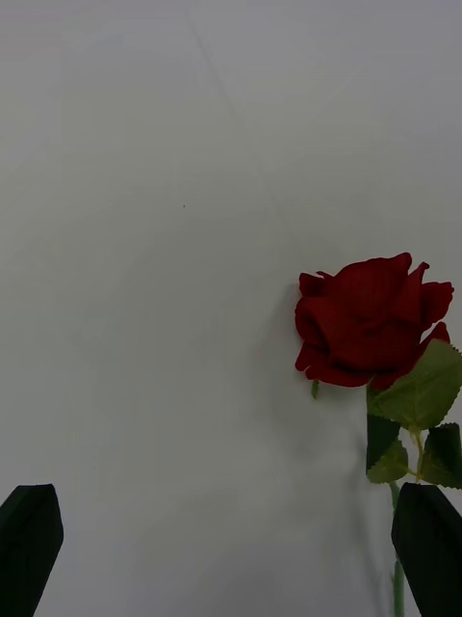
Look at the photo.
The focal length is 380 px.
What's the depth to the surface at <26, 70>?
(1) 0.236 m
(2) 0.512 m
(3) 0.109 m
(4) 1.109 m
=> 1
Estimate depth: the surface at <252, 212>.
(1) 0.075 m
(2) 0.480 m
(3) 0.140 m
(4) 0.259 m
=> 4
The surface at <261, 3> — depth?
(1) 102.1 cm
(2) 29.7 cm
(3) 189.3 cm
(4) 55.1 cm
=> 2
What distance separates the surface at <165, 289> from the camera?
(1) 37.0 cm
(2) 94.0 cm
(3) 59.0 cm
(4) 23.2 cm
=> 4
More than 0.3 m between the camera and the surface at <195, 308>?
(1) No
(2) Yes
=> 1
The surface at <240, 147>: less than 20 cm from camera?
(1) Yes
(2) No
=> 2
